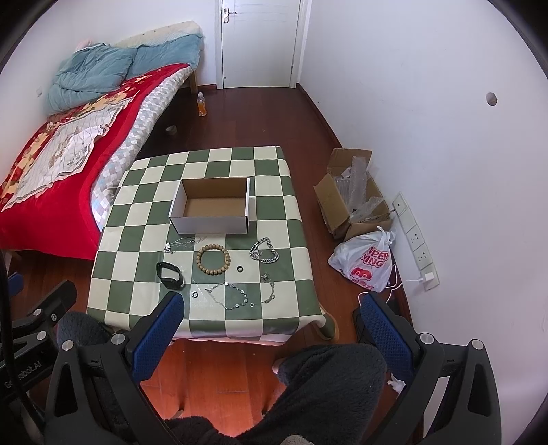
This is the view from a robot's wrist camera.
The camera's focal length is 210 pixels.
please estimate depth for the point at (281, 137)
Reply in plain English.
It's roughly 148.9 centimeters from the lens.
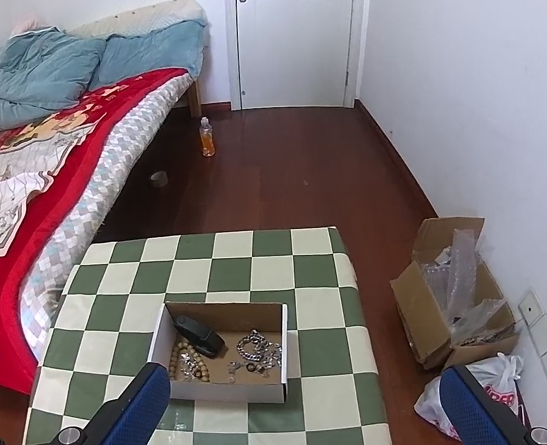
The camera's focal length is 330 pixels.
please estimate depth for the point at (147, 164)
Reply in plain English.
It's roughly 182.2 centimeters from the lens.
